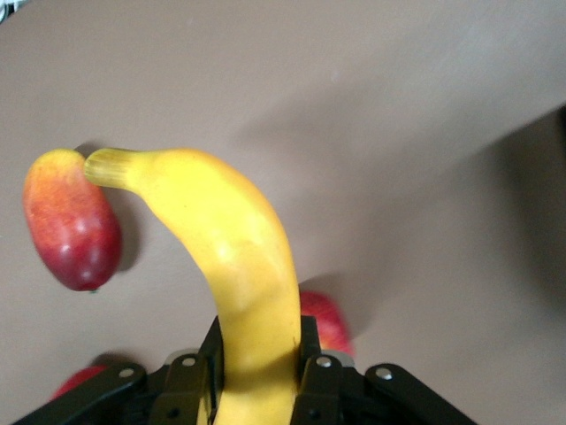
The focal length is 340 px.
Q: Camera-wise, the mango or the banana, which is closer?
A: the banana
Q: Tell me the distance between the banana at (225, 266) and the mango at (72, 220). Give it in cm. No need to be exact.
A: 21 cm
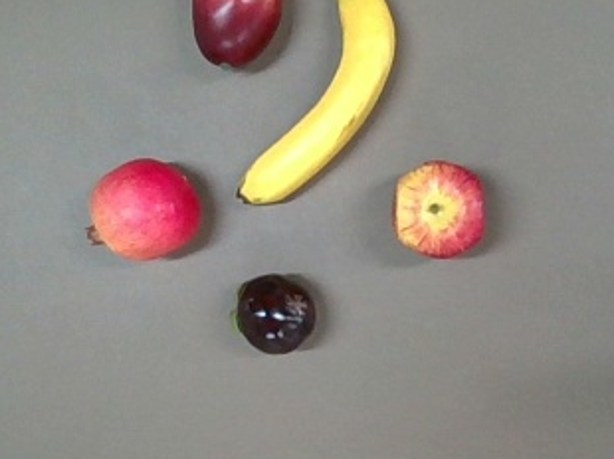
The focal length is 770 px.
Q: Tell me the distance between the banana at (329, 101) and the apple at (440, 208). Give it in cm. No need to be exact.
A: 12 cm
